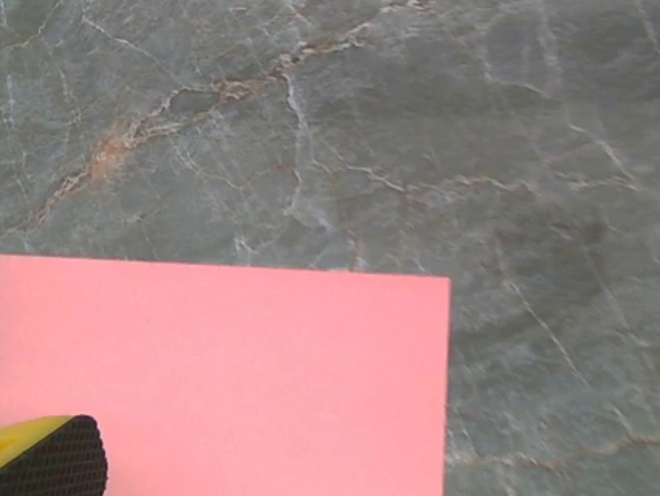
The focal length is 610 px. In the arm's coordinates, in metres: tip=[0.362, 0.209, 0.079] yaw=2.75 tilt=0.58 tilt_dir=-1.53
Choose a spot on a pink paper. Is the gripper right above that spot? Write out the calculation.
Pink paper: pixel (267, 402)
Spot straight below the gripper: (462, 372)
Error right in the picture ≈ -0.054 m
Error up in the picture ≈ -0.010 m
Picture right, in the arm's axes = (cos(yaw), sin(yaw)) = (cos(2.75), sin(2.75)) = (-0.924, 0.382)
Picture up, in the arm's axes = (-sin(yaw), cos(yaw)) = (-0.382, -0.924)
Move = error right × picture right + error up × picture up = -0.054 × (-0.924, 0.382) + (-0.010) × (-0.382, -0.924) = (0.054, -0.011) m
Target = tip + move = (0.362, 0.209) + (0.054, -0.011) = (0.416, 0.198) m
Length of the move = √(0.054² + (-0.011)²) = 0.055 m
Lined up (within 0.02 m)? 0.055 ≥ 0.02, so no
